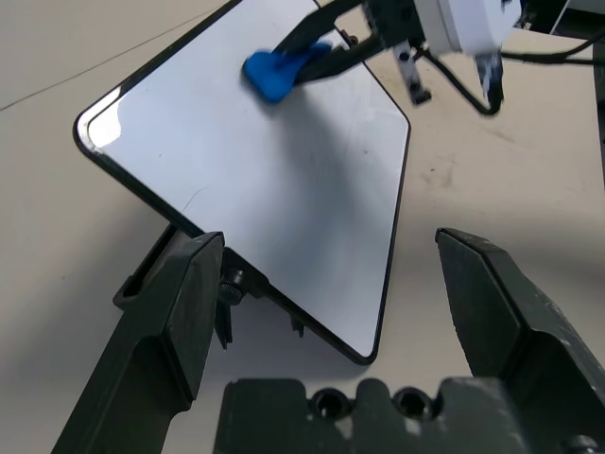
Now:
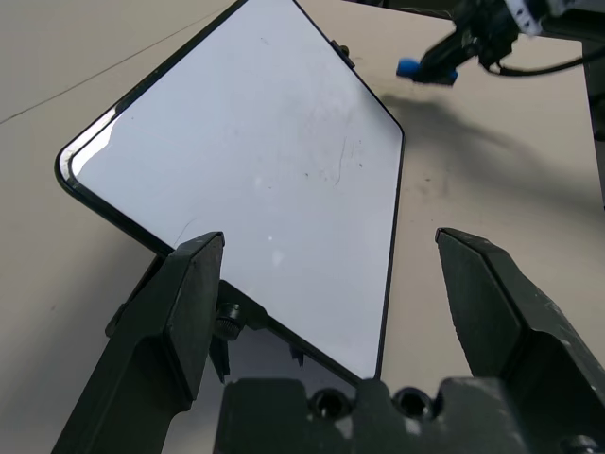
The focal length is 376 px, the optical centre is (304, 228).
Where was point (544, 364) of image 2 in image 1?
on the gripper
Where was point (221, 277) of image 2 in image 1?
[227, 245]
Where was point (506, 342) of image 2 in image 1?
on the gripper
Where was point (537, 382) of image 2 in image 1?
on the gripper
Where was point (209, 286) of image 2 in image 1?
on the gripper
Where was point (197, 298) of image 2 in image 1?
on the gripper
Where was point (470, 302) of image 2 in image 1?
on the gripper
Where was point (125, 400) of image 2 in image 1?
on the gripper
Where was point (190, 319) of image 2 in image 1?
on the gripper
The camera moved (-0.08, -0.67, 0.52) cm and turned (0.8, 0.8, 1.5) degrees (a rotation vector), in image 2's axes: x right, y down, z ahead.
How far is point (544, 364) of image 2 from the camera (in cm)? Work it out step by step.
In image 1: it moves with the camera, so can't triangulate
Depth ~ 7.3 cm
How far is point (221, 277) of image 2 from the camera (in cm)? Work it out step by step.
In image 1: (227, 245)
Lens distortion: small
With the camera's turn undone = (227, 245) rotated by (-0.8, -0.8, -1.5) degrees = (222, 252)
Disparity in y = 252 - 277 = -25 px
Pixels from centre = 252 - 228 = 24 px
Depth = (focal length * move down - pixels from centre * move ahead) / disparity = (376 * (-0.67) - 24 * 0.52) / (-25) = (-251.92 - 12.48) / (-25) = -264.4 / (-25) = 10.6 cm
